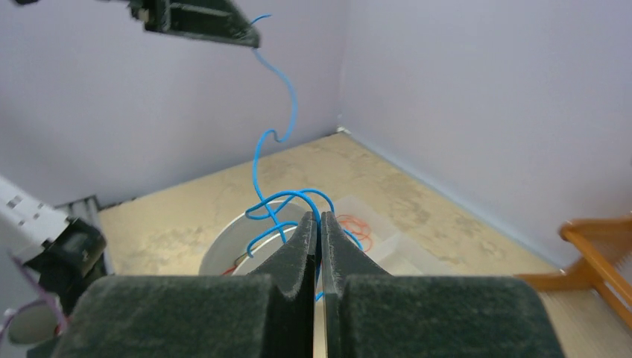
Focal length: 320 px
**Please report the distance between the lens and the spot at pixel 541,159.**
622 millimeters

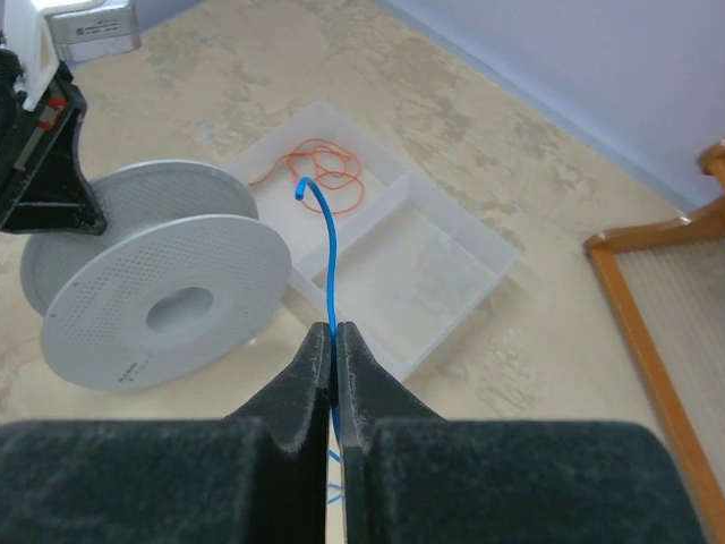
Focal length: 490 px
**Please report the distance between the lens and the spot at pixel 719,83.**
510 millimeters

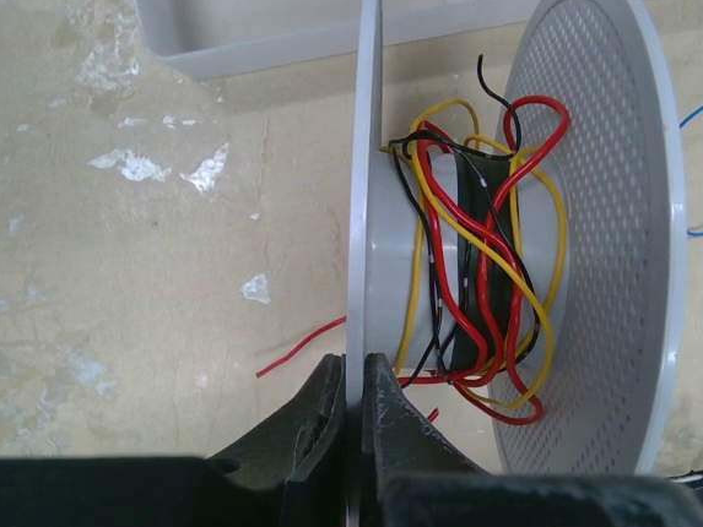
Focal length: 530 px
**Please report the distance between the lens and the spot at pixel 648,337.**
107 millimeters

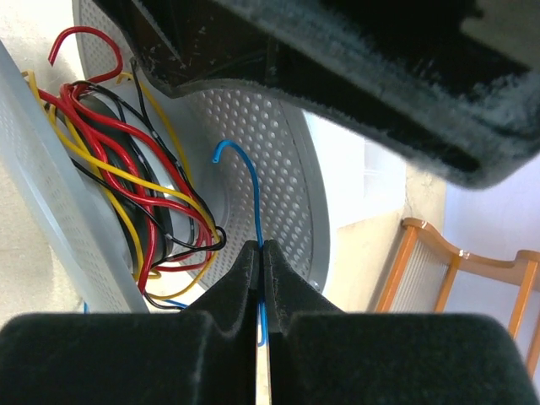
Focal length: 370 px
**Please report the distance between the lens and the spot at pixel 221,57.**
89 millimeters

